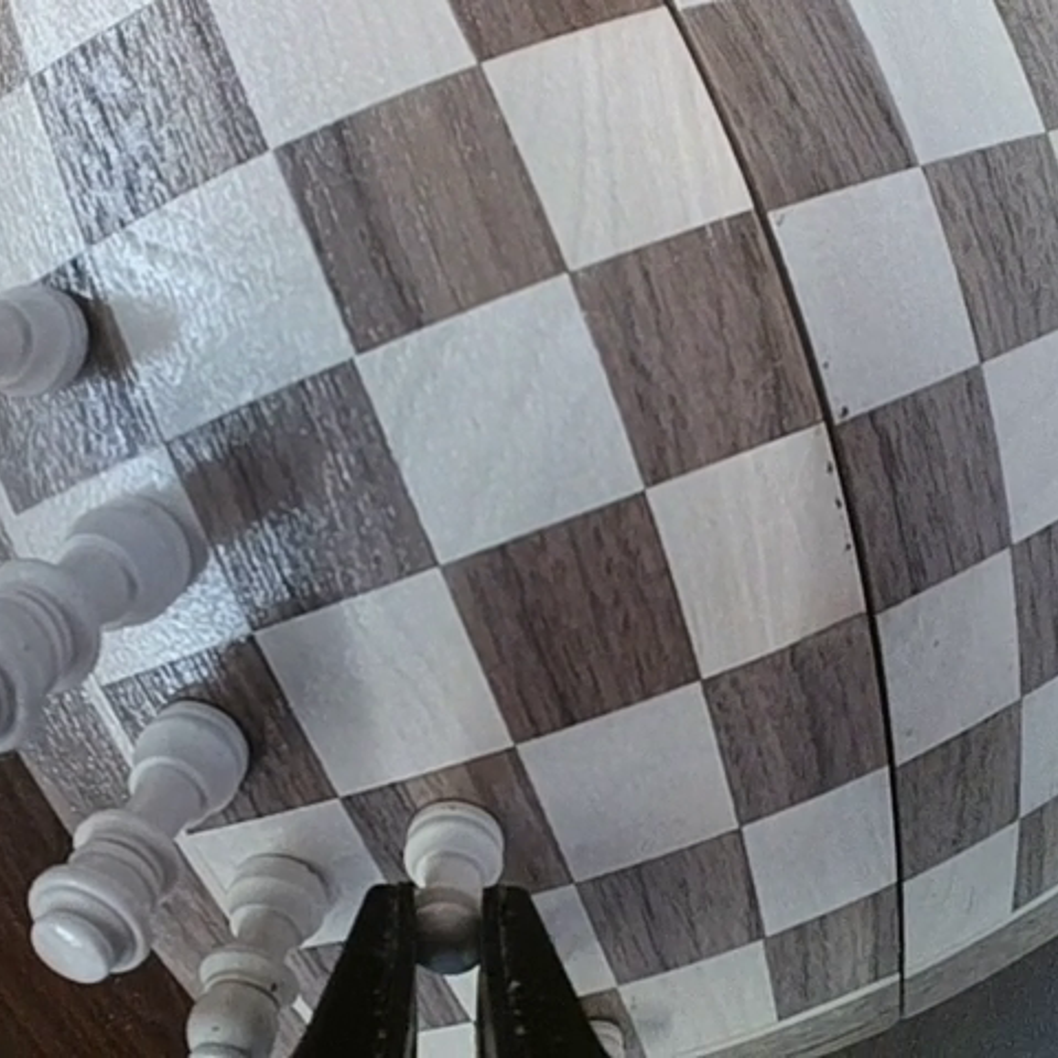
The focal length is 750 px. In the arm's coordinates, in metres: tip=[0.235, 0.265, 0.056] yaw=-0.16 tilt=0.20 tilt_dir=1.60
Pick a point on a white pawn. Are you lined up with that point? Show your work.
White pawn: at (452, 847)
Where the gripper would land: (450, 857)
Error right in the picture ≈ 0.001 m
Error up in the picture ≈ 0.001 m
Picture right, in the arm's axes = (cos(yaw), sin(yaw)) = (cos(-0.16), sin(-0.16)) = (0.987, -0.159)
Picture up, in the arm's axes = (-sin(yaw), cos(yaw)) = (0.159, 0.987)
Move = error right × picture right + error up × picture up = 0.001 × (0.987, -0.159) + 0.001 × (0.159, 0.987) = (0.001, 0.001) m
Target = tip + move = (0.235, 0.265) + (0.001, 0.001) = (0.236, 0.266) m
Length of the move = √(0.001² + 0.001²) = 0.001 m
Lined up (within 0.02 m)? 0.001 < 0.02, so yes
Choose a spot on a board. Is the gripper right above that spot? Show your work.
Board: at (600, 439)
Where the gripper would land: (450, 857)
Error right in the picture ≈ 0.020 m
Error up in the picture ≈ 0.062 m
Picture right, in the arm's axes = (cos(yaw), sin(yaw)) = (cos(-0.16), sin(-0.16)) = (0.987, -0.159)
Picture up, in the arm's axes = (-sin(yaw), cos(yaw)) = (0.159, 0.987)
Move = error right × picture right + error up × picture up = 0.020 × (0.987, -0.159) + 0.062 × (0.159, 0.987) = (0.030, 0.058) m
Target = tip + move = (0.235, 0.265) + (0.030, 0.058) = (0.265, 0.323) m
Length of the move = √(0.030² + 0.058²) = 0.065 m
Lined up (within 0.02 m)? 0.065 ≥ 0.02, so no
